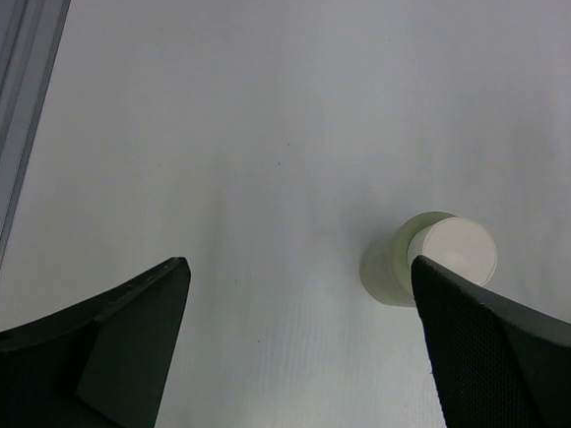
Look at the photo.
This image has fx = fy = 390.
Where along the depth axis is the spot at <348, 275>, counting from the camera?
0.383 m, roughly.
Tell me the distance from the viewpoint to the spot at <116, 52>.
Looks like 0.436 m.
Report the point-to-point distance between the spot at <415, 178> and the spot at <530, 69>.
Roughly 0.196 m in a straight line.
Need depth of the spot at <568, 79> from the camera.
About 0.432 m from the camera.
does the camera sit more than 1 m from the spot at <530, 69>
No
